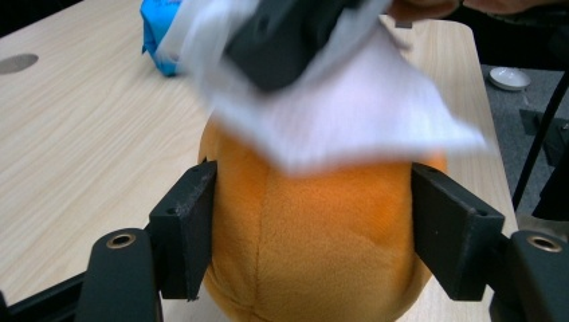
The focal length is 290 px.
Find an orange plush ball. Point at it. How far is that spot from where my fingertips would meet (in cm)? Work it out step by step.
Where the fingertips would meet: at (309, 180), depth: about 11.4 cm
Orange plush ball: at (309, 235), depth: about 7.1 cm
Forward = object depth - fingertip depth = 7.1 - 11.4 = -4.3 cm
Right of the fingertips: about -0.4 cm
Down from the fingertips: about 1.1 cm
Straight-line distance = sqrt(forward^2 + right^2 + down^2) = sqrt((-4.3)^2 + (-0.4)^2 + 1.1^2) = 4.5 cm
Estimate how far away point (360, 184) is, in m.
0.08
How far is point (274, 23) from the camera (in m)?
0.07
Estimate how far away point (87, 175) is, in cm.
22.1
